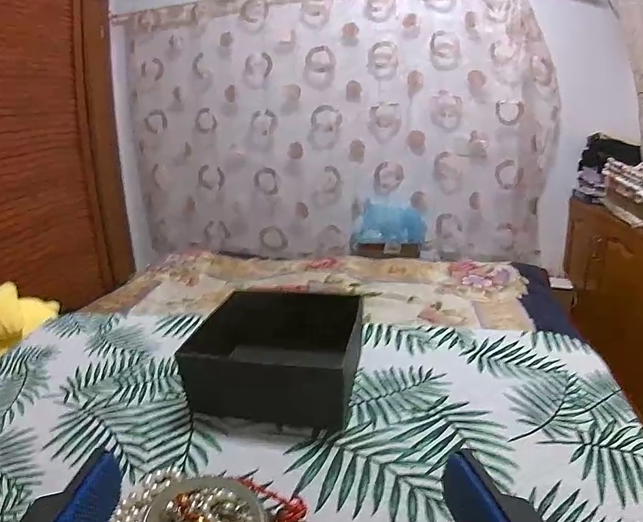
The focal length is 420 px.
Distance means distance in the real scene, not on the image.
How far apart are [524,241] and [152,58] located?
2.28 metres

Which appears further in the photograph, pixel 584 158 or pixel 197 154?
pixel 197 154

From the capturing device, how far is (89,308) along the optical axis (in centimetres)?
111.0

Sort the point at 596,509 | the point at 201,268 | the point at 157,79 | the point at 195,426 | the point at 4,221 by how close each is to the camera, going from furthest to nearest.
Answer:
the point at 157,79 → the point at 201,268 → the point at 4,221 → the point at 195,426 → the point at 596,509

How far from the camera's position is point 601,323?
5.192 feet

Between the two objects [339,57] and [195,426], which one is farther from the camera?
[339,57]

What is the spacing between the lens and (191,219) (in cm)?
235.9

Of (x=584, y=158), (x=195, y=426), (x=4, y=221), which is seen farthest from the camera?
(x=584, y=158)

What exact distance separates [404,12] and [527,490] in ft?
7.26

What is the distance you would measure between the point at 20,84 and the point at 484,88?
197.3 cm

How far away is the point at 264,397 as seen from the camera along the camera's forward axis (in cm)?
29.1

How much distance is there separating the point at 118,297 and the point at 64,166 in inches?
19.32

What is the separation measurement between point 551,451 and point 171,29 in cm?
253.2

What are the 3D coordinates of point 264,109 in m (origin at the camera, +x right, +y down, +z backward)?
(-0.281, -0.812, -2.121)

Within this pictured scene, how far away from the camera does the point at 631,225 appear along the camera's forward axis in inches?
53.51

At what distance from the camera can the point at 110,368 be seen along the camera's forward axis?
38.0cm

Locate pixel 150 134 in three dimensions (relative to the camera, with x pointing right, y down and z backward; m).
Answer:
(-0.961, -0.774, -2.237)

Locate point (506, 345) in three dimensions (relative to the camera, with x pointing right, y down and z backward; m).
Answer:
(0.192, 0.079, -0.398)

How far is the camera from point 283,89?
81.96 inches

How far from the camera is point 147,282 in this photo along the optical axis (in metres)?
1.36

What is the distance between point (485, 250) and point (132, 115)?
211.3cm

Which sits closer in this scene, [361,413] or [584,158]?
[361,413]

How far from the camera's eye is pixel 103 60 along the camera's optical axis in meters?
2.02
